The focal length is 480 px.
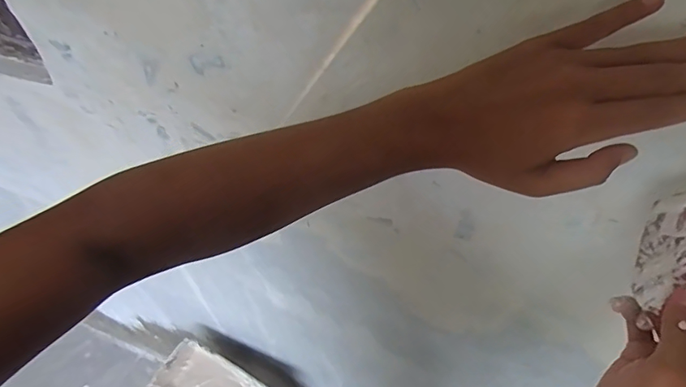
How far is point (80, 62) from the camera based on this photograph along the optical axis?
0.58 meters

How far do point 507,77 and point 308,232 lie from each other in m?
0.40

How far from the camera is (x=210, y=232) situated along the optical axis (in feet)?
1.09

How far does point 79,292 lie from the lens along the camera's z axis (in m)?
0.32

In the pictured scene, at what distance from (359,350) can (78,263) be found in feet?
2.04

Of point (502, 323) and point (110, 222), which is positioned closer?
point (110, 222)

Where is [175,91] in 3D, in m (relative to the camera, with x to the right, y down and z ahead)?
(-0.184, -0.113, 0.550)

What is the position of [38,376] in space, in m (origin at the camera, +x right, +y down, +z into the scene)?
(-0.919, 0.556, 1.516)

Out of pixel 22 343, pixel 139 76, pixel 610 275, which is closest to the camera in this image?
pixel 22 343

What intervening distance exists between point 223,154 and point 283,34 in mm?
160

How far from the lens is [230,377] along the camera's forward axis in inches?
41.62

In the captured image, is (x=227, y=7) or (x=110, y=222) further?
(x=227, y=7)

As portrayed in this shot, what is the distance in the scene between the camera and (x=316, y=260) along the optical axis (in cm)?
67.2

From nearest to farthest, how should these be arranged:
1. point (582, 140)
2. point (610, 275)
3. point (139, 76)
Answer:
point (582, 140) → point (610, 275) → point (139, 76)

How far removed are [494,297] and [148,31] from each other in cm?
47.4

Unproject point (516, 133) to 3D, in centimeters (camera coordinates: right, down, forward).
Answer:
(9.9, -3.4, 27.0)

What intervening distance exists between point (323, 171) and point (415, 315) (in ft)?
1.35

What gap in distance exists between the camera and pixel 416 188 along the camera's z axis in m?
0.49

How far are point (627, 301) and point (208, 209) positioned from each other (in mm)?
295

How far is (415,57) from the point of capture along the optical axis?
38.7 cm

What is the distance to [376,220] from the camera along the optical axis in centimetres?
55.7

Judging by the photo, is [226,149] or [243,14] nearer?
[226,149]

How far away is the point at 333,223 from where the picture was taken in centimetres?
59.5
